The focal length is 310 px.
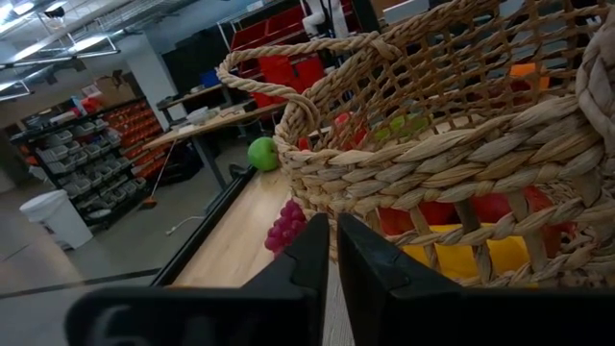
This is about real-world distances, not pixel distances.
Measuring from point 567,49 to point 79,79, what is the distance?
5.82m

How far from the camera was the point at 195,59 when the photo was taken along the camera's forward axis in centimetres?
459.6

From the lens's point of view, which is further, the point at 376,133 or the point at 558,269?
the point at 376,133

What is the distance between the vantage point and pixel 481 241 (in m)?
0.13

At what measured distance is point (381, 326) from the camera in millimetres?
66

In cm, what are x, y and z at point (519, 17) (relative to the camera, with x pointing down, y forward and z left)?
(-15.1, 29.5, -20.1)

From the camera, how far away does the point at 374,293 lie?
0.07 meters

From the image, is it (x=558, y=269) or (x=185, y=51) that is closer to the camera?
(x=558, y=269)

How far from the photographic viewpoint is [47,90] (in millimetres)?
4492

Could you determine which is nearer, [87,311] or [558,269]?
[87,311]

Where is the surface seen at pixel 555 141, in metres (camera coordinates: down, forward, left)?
(-0.012, 0.106, -0.085)

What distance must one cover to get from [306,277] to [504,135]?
0.09 m

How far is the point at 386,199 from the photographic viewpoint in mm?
138

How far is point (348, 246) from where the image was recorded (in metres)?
0.09

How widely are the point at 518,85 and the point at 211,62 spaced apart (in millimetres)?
4817

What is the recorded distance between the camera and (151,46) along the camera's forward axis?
4.71 meters

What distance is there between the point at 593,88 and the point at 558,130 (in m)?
0.01

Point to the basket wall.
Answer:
(452, 163)
